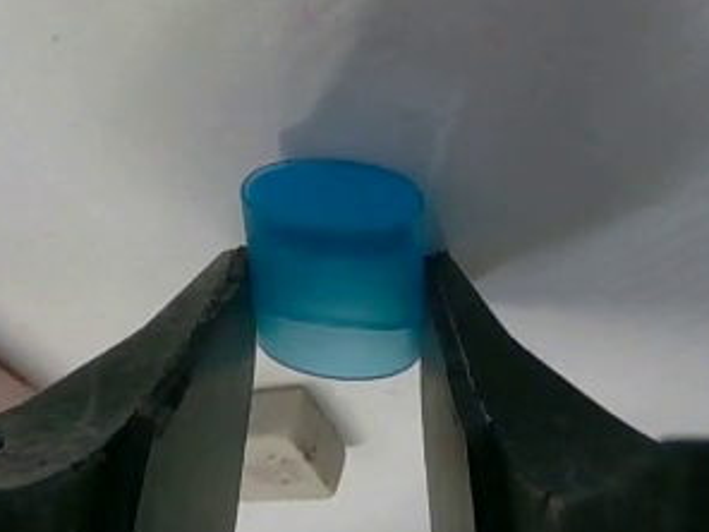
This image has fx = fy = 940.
Estimate the distance that separates the spot at pixel (492, 15) and the spot at pixel (259, 231). In cm, please. A rough figure will do.
=> ~5 cm
Estimate the distance that separates the spot at pixel (269, 475) and the spot at pixel (410, 192). In cm, please. A rough figure will do.
=> ~7 cm
Estimate the distance that separates the spot at pixel (441, 204) and the spot at pixel (329, 475). In cm, please. A rough figure will do.
=> ~7 cm
What's the distance from my viewpoint to the spot at pixel (441, 204), in cm? A rough figure will do.
=> ~14 cm
Please tell me the depth of the spot at pixel (259, 231) as seen from the camera. In cm, please. A rough figure will do.
=> ~14 cm
I want to know how far the spot at pixel (329, 475) is from the camera. In cm, please. A rough figure will do.
=> ~18 cm
The spot at pixel (269, 475) farther than the spot at pixel (410, 192) by, in cm? A rough figure will do.
=> ~5 cm
